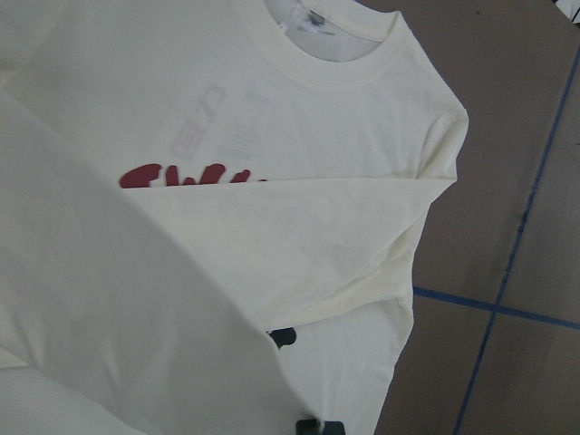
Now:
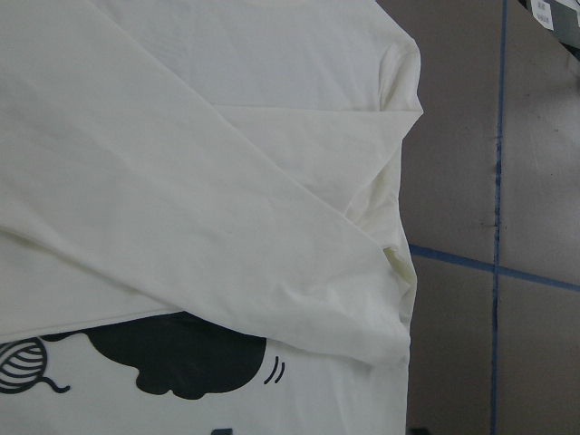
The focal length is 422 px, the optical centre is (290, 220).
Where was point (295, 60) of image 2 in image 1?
[348, 135]
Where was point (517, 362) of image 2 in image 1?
[494, 384]
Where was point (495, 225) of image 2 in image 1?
[506, 269]
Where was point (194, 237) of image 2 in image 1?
[240, 287]
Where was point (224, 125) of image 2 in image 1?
[277, 198]
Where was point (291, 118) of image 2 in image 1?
[334, 188]
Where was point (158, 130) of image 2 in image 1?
[225, 206]
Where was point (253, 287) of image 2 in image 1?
[279, 324]
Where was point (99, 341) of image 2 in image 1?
hidden
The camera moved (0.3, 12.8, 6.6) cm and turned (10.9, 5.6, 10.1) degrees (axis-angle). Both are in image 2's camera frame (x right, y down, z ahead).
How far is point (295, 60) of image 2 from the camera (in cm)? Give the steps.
Match in image 1: (348, 135)
Lens distortion: small
Corrected for the turn = (348, 135) rotated by (-10.9, -5.6, -10.1) degrees = (297, 211)
Shift in y = 211 − 60 = 151 px
Pixels from centre = 211 − 220 = -9 px
Depth = (focal length × move down − pixels from centre × move ahead) ÷ shift = (422 × 12.8 − (-9) × 6.6) ÷ 151 = (5401.6 − (-59.4)) ÷ 151 = 5461 ÷ 151 = 36.2 cm
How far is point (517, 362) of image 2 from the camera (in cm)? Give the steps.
Match in image 1: (494, 384)
Lens distortion: small
Corrected for the turn = (494, 384) rotated by (-10.9, -5.6, -10.1) degrees = (494, 436)
Shift in y = 436 − 362 = 74 px
Pixels from centre = 436 − 220 = 216 px
Depth = (focal length × move down − pixels from centre × move ahead) ÷ shift = (422 × 12.8 − 216 × 6.6) ÷ 74 = (5401.6 − 1425.6) ÷ 74 = 3976 ÷ 74 = 53.7 cm
